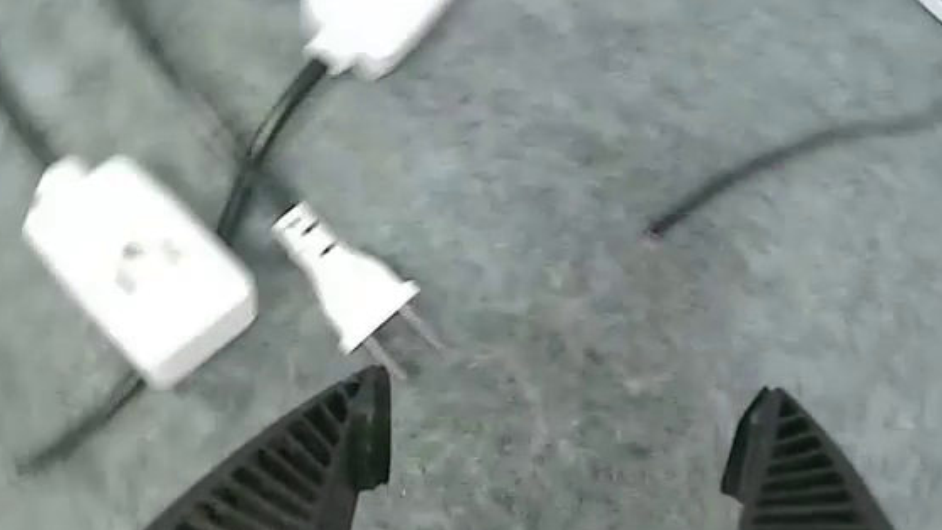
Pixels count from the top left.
Operator: How long is the square socket @ (139, 270), as best you can tell? Report lengths in centimeters.
Robot: 6 cm
Operator: Would you mind estimating how wide the square socket @ (139, 270) is? Report lengths in centimeters.
Robot: 3 cm
Operator: At what distance from the camera does the square socket @ (139, 270) appear? Report lengths in centimeters.
Robot: 17 cm
Operator: Could you estimate how far the two-prong plug @ (346, 286) is from the camera? Report lengths in centimeters.
Robot: 20 cm
